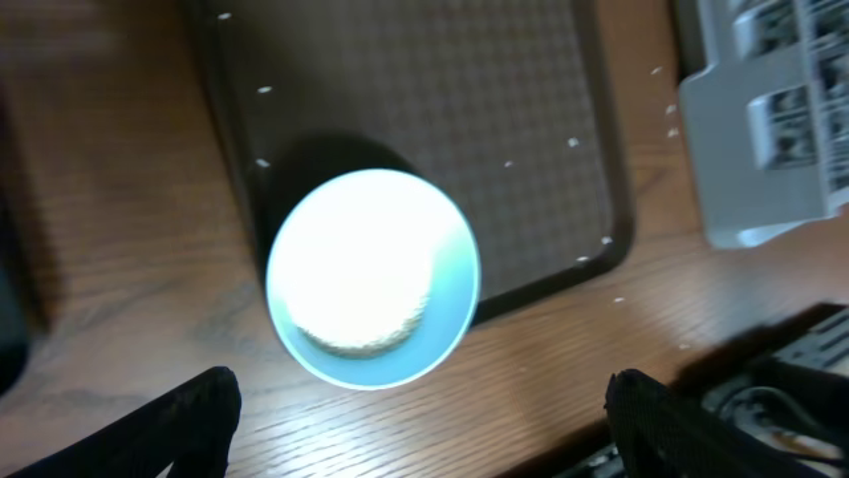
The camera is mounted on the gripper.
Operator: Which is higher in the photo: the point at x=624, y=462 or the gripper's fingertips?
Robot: The gripper's fingertips
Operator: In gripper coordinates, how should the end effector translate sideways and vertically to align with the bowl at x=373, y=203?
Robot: 3.2 centimeters left and 2.1 centimeters down
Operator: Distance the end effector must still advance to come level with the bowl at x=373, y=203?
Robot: Approx. 16.7 centimeters
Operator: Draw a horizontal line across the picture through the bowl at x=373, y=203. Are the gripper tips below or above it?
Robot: Below
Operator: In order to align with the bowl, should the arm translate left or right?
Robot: Left
